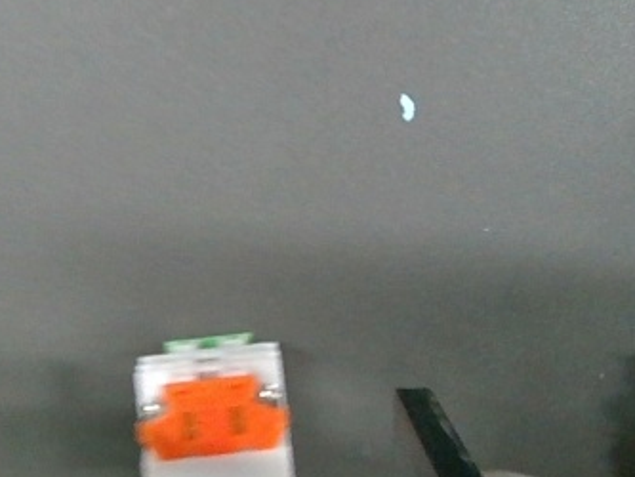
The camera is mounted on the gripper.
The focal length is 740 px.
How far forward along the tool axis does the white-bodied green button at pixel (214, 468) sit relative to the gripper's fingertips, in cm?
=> 1.7cm
